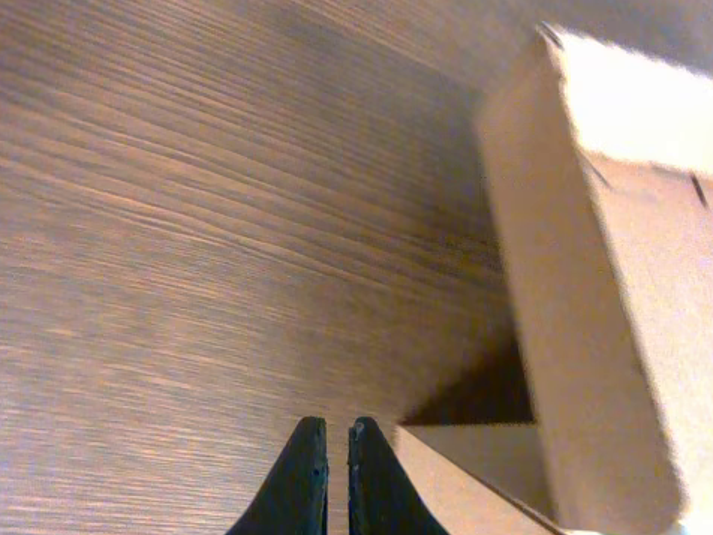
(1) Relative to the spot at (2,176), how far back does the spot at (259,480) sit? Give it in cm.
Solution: 3.1 centimeters
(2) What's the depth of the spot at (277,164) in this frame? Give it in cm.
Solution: 19.7 centimeters
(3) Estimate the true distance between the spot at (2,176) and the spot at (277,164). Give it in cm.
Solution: 9.7 centimeters
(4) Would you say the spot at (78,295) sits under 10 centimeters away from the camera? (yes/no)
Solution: no
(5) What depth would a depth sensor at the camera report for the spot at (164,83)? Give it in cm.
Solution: 18.2 centimeters
